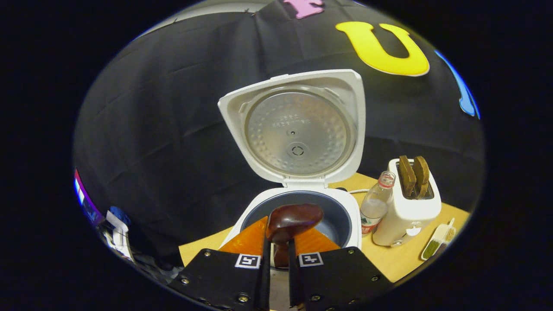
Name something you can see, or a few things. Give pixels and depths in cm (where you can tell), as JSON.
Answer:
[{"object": "clear bottle", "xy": [376, 203]}, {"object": "rice cooker", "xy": [302, 198], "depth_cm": 25.4}, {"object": "white toaster", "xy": [408, 207]}, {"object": "small flat packet", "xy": [436, 239]}, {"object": "table", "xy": [410, 263]}, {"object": "wooden spoon", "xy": [293, 220], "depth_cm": 7.7}]

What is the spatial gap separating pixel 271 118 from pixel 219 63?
2.222 ft

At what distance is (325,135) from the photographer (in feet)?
0.65

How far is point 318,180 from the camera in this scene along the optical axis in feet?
0.82

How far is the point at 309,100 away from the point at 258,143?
0.12 meters

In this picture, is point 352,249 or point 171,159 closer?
point 352,249

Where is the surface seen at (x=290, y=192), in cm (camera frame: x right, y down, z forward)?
(2.5, 7.7, 26.3)

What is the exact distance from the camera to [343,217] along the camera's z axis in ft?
0.63

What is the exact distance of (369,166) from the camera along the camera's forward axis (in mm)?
490

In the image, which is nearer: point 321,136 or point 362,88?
point 362,88

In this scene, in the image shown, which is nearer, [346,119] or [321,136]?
[346,119]

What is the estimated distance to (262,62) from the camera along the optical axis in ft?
1.68

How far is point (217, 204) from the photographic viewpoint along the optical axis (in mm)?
693

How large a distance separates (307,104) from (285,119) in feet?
0.13

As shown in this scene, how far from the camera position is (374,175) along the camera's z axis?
1.593 feet

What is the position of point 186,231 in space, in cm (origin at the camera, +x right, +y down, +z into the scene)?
(-56.4, 51.9, 60.8)

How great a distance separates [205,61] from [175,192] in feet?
2.64

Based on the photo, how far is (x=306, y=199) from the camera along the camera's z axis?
0.822ft
